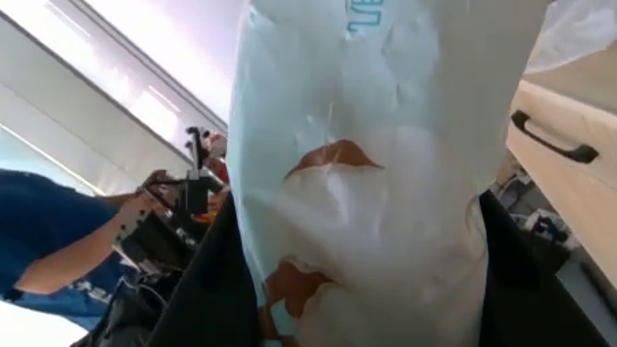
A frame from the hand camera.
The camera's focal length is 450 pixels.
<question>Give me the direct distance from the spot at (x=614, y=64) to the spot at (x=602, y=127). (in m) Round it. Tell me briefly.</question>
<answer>About 0.05 metres.</answer>
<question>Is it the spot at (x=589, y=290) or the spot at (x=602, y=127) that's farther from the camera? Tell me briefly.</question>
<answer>The spot at (x=589, y=290) is the farther one.</answer>
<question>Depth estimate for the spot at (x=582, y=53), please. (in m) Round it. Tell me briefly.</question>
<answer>About 0.37 metres.</answer>
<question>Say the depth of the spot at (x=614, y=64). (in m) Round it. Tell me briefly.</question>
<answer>0.35 metres or so.</answer>
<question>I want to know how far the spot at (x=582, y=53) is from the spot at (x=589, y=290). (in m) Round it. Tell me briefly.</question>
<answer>My estimate is 1.10 metres.</answer>
